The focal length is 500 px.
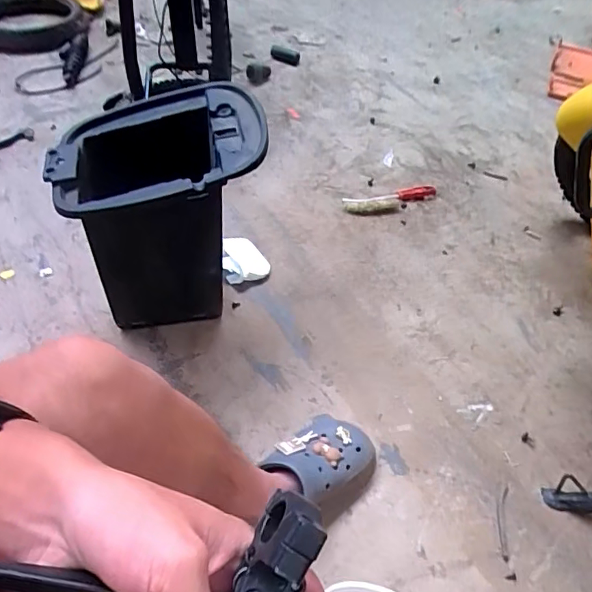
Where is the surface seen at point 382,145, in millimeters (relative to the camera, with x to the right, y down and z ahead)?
(216, -375, 1259)

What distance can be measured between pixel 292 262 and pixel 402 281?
0.731ft

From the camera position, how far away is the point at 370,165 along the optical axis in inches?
46.97

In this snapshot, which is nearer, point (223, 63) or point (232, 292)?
point (232, 292)

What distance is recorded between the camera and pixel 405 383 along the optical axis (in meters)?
0.850

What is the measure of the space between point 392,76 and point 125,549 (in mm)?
1400

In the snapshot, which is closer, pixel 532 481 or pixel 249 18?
pixel 532 481

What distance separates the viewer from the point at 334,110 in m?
1.294

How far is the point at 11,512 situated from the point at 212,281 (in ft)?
2.020

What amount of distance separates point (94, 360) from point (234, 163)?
387 millimetres

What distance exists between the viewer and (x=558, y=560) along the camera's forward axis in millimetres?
688

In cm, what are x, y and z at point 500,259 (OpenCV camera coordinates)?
(42.8, -7.7, 105.6)

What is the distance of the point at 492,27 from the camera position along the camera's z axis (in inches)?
76.24

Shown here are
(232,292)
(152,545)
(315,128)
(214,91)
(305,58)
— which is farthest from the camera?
(305,58)

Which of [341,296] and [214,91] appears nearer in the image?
[214,91]

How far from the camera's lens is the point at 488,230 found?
1104mm

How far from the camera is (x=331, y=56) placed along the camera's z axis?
4.772 feet

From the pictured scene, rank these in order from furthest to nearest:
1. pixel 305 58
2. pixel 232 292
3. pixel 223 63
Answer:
pixel 305 58 → pixel 223 63 → pixel 232 292

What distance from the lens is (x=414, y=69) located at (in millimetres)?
1484

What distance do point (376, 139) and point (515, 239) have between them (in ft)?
1.395

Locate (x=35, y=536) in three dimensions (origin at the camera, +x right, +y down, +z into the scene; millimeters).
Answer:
(-118, 110, 229)

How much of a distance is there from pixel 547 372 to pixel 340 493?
17.78 inches

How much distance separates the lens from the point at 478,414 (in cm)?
82.3
